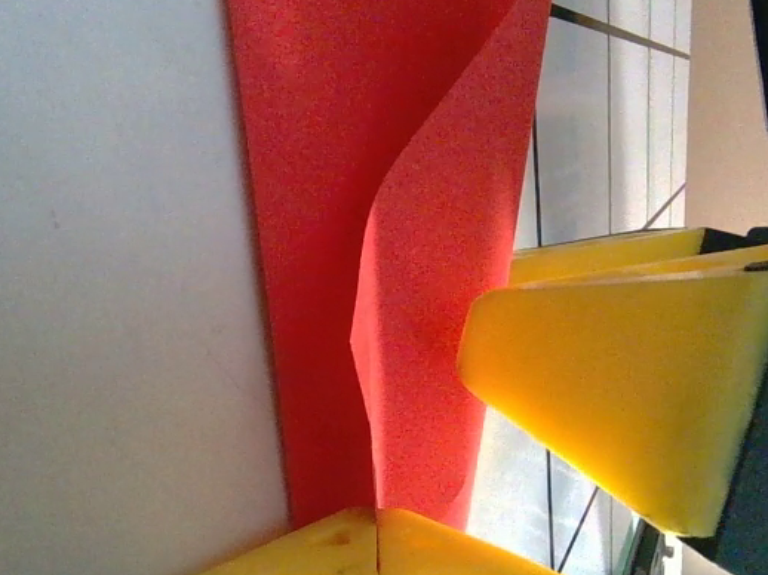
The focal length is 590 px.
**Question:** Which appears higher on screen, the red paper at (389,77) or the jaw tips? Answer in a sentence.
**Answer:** In the image, the red paper at (389,77) appears higher than the jaw tips.

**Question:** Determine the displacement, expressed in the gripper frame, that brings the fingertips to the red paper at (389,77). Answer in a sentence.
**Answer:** The three-part move needed to put the fingertips on the red paper is 0.003m right, 0.066m up and 0.037m forward.

